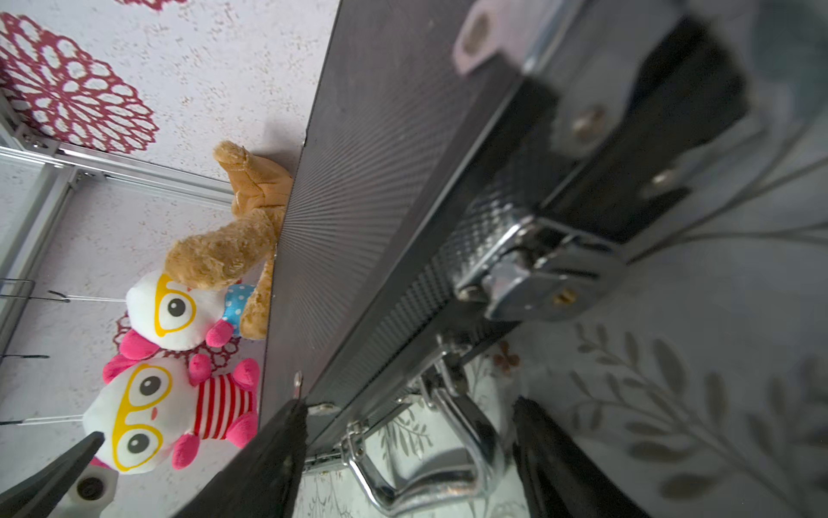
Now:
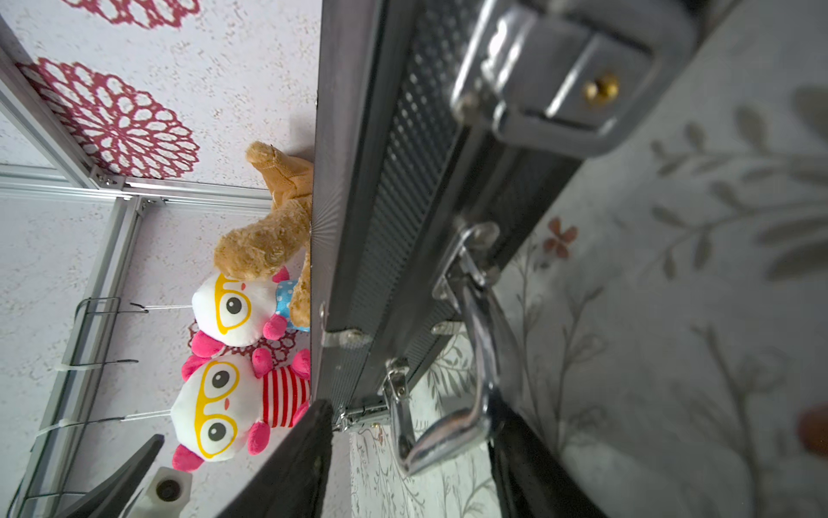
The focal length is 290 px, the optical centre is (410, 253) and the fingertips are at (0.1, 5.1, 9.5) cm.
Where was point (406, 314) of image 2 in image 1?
[378, 391]
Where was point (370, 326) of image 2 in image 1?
[343, 401]
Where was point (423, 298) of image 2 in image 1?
[397, 383]
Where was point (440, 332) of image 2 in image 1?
[403, 401]
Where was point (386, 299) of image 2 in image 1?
[364, 384]
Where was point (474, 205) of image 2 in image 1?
[455, 329]
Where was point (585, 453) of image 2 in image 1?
out of view
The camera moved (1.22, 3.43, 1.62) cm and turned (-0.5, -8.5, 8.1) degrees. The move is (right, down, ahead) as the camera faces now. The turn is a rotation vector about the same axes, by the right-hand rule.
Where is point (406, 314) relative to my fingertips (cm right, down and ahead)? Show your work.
Same point in image 1: (378, 391)
Lens distortion: small
Corrected for the turn = (378, 391) rotated by (0.5, 8.5, -8.1) degrees = (441, 388)
Disparity in y = 388 - 314 = 74 px
Pixels from centre = 388 - 253 = 135 px
Depth = (focal length * move down - pixels from centre * move ahead) / disparity = (290 * 3.43 - 135 * 1.62) / 74 = (994.7 - 218.7) / 74 = 776 / 74 = 10.5 cm
Right of the camera ~ -0.1 cm
Down from the camera ~ 2.0 cm
Offset = (right, down, depth) - fingertips = (-0.1, 2.0, 10.5) - (0.1, 5.1, 9.5) = (-0.2, -3.1, 1.0) cm
Between the fingers? no
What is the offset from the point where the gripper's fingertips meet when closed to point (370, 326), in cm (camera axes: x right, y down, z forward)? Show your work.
Same point in image 1: (343, 401)
Lens distortion: small
Corrected for the turn = (343, 401) rotated by (0.5, 8.5, -8.1) degrees = (408, 400)
Disparity in y = 400 - 326 = 74 px
Pixels from centre = 400 - 253 = 147 px
Depth = (focal length * move down - pixels from centre * move ahead) / disparity = (290 * 3.43 - 147 * 1.62) / 74 = (994.7 - 238.14) / 74 = 756.56 / 74 = 10.2 cm
Right of the camera ~ -1.4 cm
Down from the camera ~ 2.4 cm
Offset = (right, down, depth) - fingertips = (-1.4, 2.4, 10.2) - (0.1, 5.1, 9.5) = (-1.5, -2.7, 0.7) cm
Between the fingers? no
